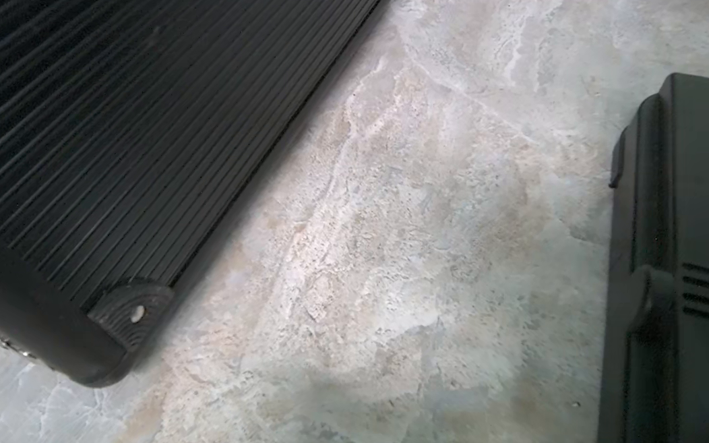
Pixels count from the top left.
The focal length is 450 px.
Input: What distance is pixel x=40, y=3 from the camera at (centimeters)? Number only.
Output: 11.5
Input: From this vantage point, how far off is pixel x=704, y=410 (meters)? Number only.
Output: 0.120
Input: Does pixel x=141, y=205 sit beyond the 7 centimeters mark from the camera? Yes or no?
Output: Yes.
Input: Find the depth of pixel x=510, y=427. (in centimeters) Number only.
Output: 15.9
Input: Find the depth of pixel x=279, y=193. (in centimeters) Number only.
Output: 23.9
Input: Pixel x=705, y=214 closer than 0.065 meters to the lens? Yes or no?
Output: No.
